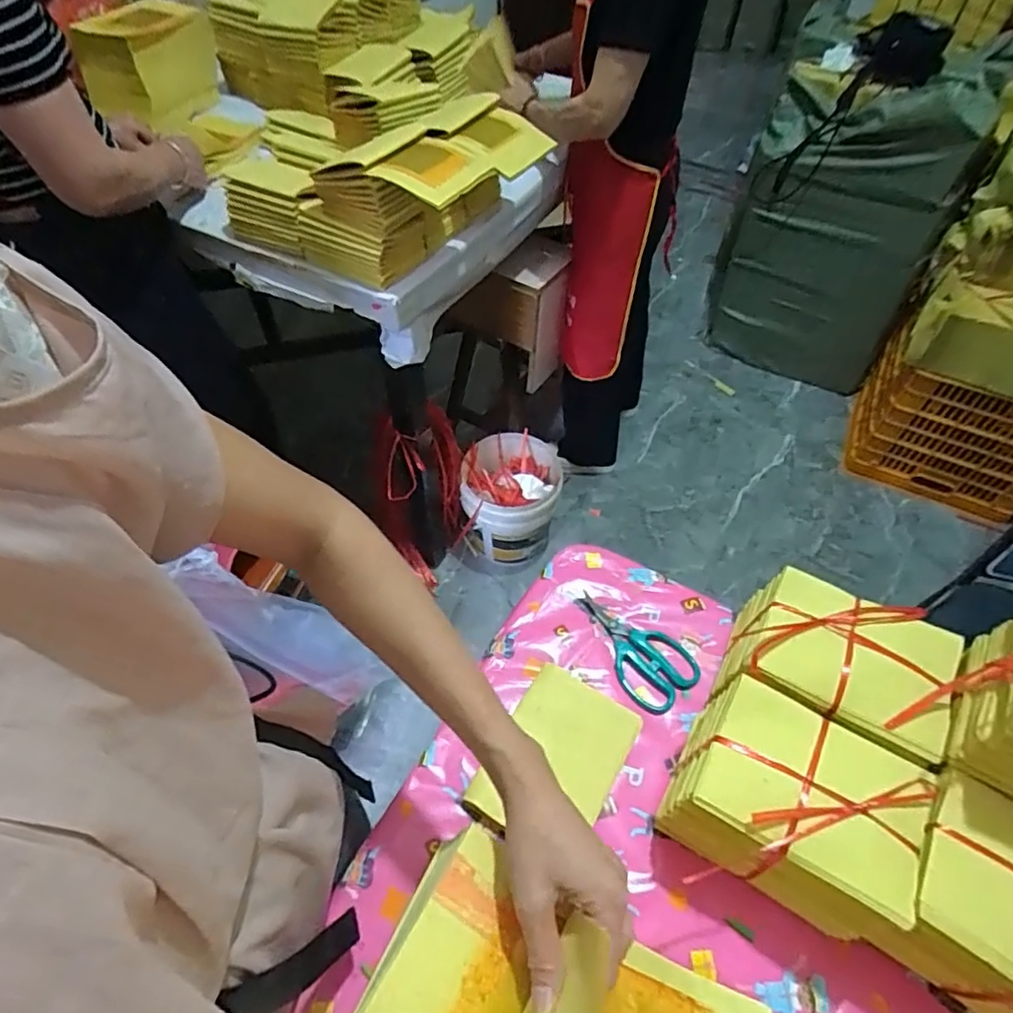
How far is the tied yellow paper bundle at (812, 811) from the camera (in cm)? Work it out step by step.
Edges: (678, 760), (918, 887)
Real span parallel to the image plane ≈ 23.2 cm
Span in pixels = √((918 - 678)² + (887 - 760)²) = 272 px
Focal length ≈ 590 px
Distance = focal length × real span / span in pixels = 590 × 23.2 / 272 = 50.3 cm
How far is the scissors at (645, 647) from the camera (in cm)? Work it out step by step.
Edges: (576, 598), (675, 703)
Real span parallel to the image plane ≈ 16.2 cm
Span in pixels = √((675 - 576)² + (703 - 598)²) = 144 px
Distance = focal length × real span / span in pixels = 590 × 16.2 / 144 = 66.4 cm
